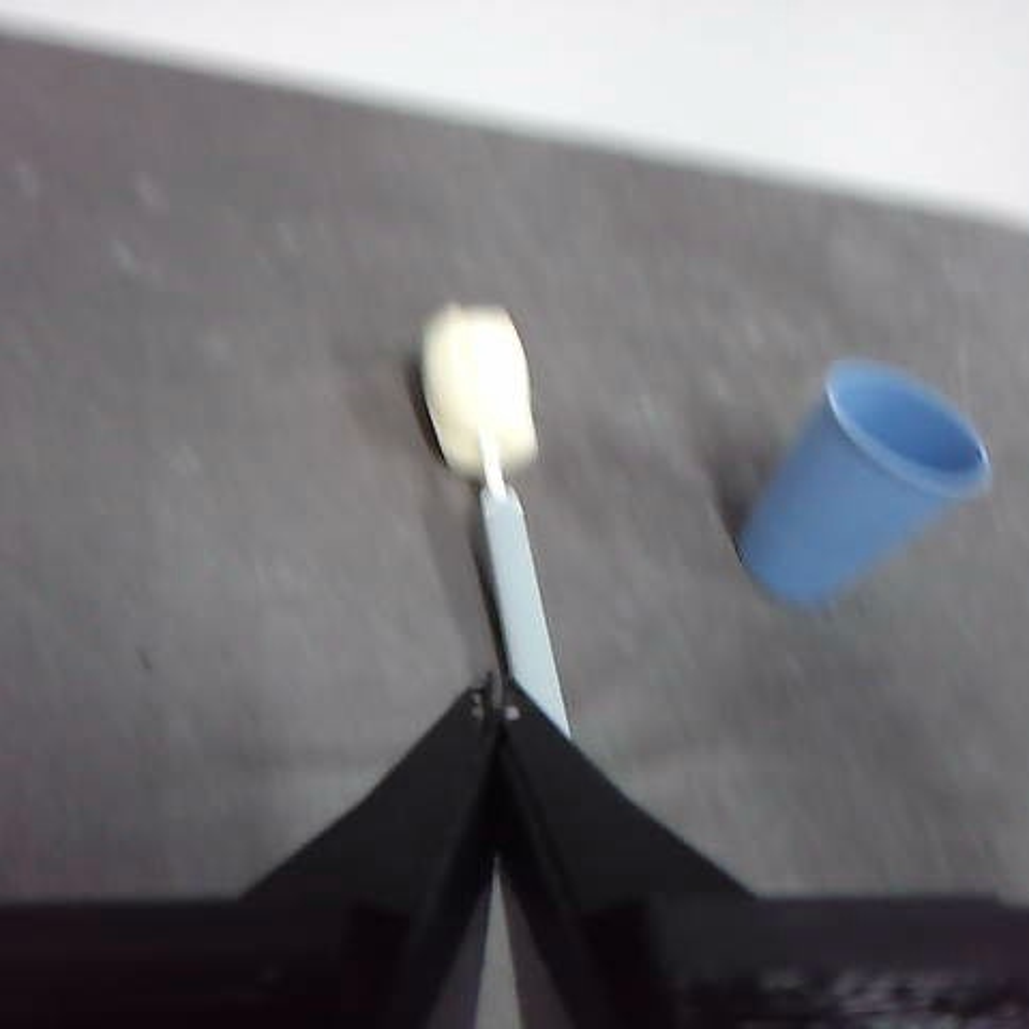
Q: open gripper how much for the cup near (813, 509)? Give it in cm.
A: 6.9 centimetres
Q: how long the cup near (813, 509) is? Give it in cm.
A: It's about 12.1 centimetres long.
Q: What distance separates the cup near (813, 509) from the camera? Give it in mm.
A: About 459 millimetres from the camera.
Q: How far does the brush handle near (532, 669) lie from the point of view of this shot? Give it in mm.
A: Around 394 millimetres.
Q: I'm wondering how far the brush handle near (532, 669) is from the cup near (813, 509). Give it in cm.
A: 16.4 centimetres or so.
